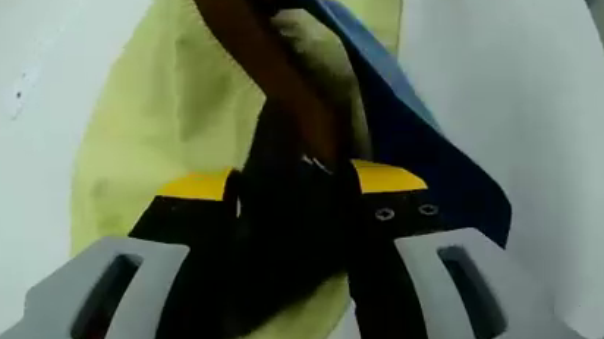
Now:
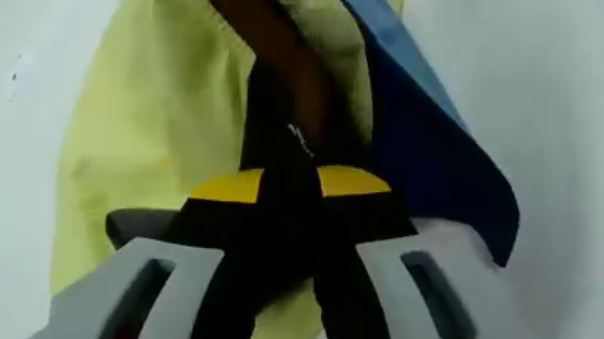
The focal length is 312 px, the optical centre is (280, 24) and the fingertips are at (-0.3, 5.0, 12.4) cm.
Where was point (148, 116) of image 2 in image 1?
[165, 142]
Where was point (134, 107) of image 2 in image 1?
[151, 134]
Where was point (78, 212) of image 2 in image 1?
[96, 231]
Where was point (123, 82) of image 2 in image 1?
[140, 110]
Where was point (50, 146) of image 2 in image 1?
[62, 165]
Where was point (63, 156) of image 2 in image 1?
[78, 176]
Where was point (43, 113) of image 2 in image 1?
[52, 132]
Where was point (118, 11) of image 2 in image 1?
[132, 40]
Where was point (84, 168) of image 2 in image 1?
[102, 188]
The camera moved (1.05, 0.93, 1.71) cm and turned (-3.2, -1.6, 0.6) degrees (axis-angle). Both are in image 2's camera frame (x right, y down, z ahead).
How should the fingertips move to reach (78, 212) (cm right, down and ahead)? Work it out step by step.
In image 1: (96, 231)
Lens distortion: too large to triangulate
Estimated depth ~ 14.6 cm
Right of the camera ~ -13.4 cm
Down from the camera ~ 12.4 cm
From the fingertips = (right, down, depth) - fingertips = (-13.4, 12.4, 14.6) - (-0.3, 5.0, 12.4) = (-13.1, 7.4, 2.2) cm
If I closed now, would that point be between the fingertips? no
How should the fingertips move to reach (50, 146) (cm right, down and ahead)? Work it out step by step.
In image 1: (62, 165)
Lens distortion: too large to triangulate
Estimated depth ~ 19.8 cm
Right of the camera ~ -19.6 cm
Down from the camera ~ 10.4 cm
From the fingertips = (right, down, depth) - fingertips = (-19.6, 10.4, 19.8) - (-0.3, 5.0, 12.4) = (-19.3, 5.4, 7.4) cm
If I closed now, would that point be between the fingertips? no
